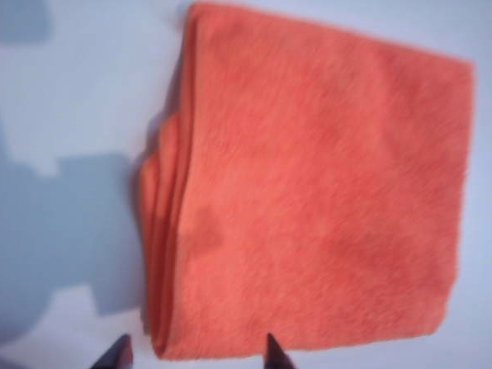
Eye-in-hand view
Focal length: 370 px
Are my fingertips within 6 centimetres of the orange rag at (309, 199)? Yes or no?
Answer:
No
